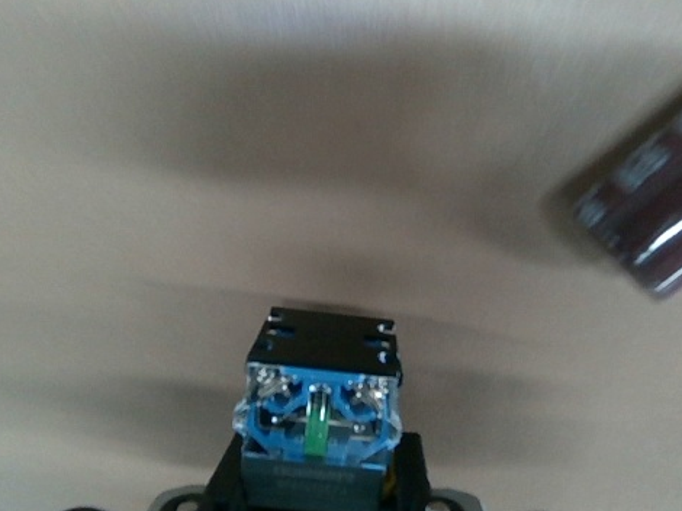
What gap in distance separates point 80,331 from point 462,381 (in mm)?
108

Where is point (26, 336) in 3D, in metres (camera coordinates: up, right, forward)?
(-0.023, -0.088, 0.161)

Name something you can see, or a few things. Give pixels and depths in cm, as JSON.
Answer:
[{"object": "red button", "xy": [315, 450], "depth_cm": 13.4}]

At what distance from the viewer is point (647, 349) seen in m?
0.149

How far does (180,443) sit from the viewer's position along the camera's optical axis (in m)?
0.170

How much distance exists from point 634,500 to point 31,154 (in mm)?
197

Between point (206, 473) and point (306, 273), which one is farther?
point (206, 473)

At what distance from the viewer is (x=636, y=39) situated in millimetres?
123

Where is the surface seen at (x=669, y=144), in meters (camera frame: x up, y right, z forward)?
(0.023, 0.069, 0.115)

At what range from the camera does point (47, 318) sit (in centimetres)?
15.9

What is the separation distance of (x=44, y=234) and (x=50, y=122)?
30 mm

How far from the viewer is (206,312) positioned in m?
0.154

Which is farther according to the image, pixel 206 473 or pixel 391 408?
pixel 206 473

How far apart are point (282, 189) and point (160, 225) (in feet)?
0.110

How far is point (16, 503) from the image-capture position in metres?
0.183

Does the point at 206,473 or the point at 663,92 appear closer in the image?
the point at 663,92

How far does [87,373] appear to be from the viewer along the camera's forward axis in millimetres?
164

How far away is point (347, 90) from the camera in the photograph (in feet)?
0.432
